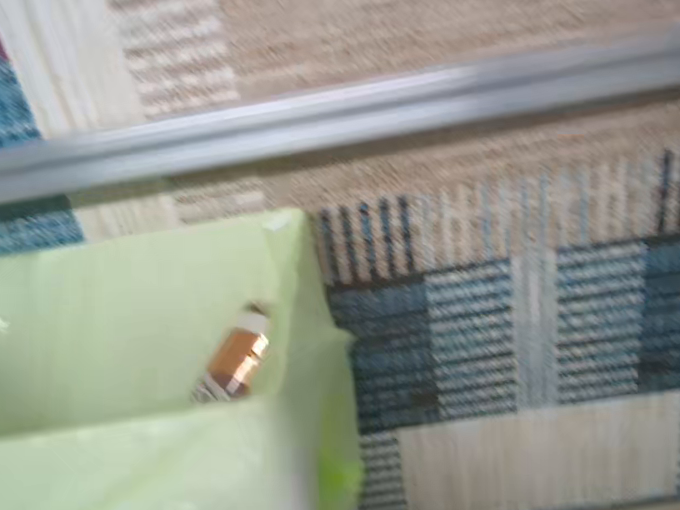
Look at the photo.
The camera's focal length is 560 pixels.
| point (531, 145) z-depth (mm) | 403 |
| point (606, 35) z-depth (mm) | 372 |
| point (216, 506) z-depth (mm) | 216 |
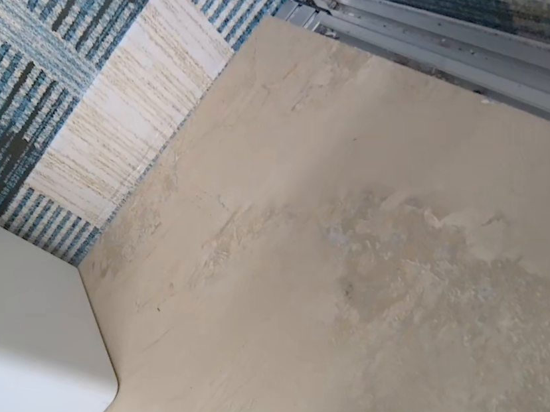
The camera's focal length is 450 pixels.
| point (489, 373) z-depth (mm) | 260 |
| point (86, 146) z-depth (mm) | 484 |
| point (434, 251) z-depth (mm) | 305 |
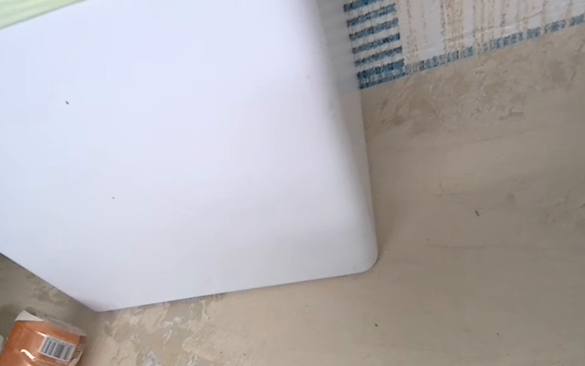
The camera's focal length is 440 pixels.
| point (64, 234) z-depth (mm) | 286 |
| point (273, 364) z-depth (mm) | 305 |
| point (512, 187) z-depth (mm) | 335 |
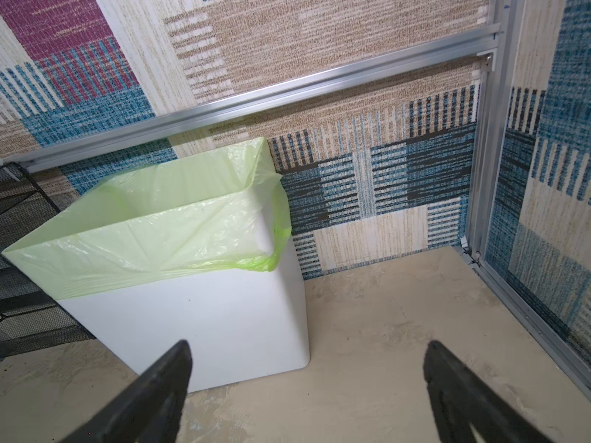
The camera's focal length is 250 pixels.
| point (483, 57) z-depth (mm) | 377 |
| point (306, 416) z-depth (mm) | 366 |
| point (102, 311) z-depth (mm) | 330 |
